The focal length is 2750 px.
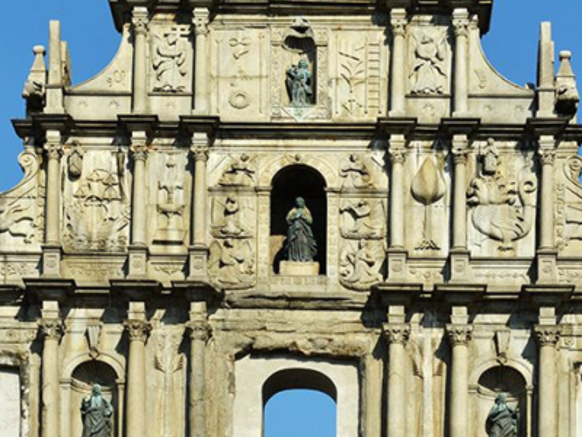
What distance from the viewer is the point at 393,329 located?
44446 mm

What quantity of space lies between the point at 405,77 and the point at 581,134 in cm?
305

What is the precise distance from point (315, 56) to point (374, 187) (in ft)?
8.17

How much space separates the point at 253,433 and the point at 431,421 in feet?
9.43

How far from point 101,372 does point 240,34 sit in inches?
241

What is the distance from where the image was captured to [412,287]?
4439 cm

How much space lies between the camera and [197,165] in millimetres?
45143

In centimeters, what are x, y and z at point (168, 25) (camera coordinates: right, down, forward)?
(-206, -323, 4611)

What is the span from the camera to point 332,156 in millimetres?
45479

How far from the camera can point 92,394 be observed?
4477 centimetres

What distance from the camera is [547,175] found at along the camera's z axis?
148ft

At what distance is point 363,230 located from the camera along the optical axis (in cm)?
4521

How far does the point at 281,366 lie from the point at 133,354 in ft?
7.98

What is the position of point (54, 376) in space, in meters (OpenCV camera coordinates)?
(-3.82, 2.55, 44.46)

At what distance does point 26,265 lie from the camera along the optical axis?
149ft

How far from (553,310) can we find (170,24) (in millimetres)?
8029

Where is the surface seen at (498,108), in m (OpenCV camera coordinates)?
(3.44, -1.82, 45.60)

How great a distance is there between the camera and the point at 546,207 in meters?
45.0
